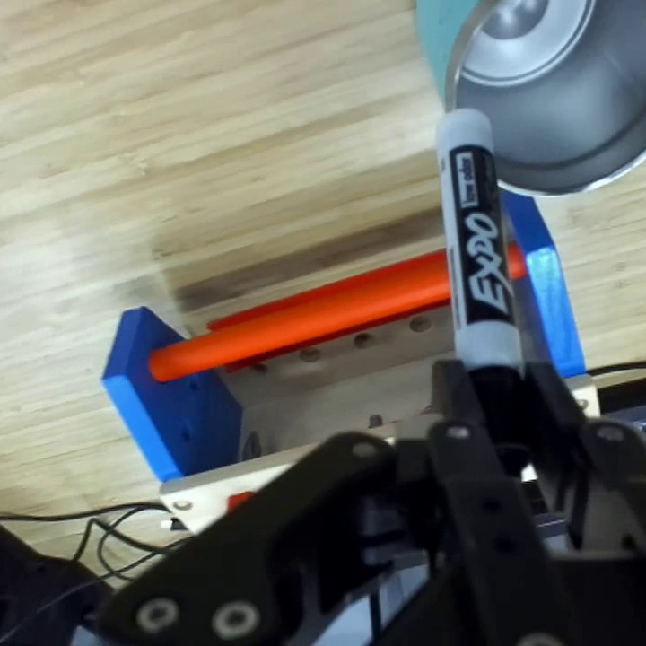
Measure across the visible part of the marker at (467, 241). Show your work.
True size ≈ 1.6 cm
Edges: (445, 244), (505, 238)
Apparent size = √((505 - 445)² + (244 - 238)²) = 60 px
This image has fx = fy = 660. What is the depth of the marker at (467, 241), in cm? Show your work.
Depth = focal length × true size / apparent size = 660 × 1.6 / 60 = 17.6 cm
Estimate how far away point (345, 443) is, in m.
0.120
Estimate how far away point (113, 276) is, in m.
0.419
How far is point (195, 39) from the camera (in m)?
0.323
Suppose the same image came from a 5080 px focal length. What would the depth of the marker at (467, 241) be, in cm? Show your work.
Depth = focal length × true size / apparent size = 5080 × 1.6 / 60 = 135.5 cm
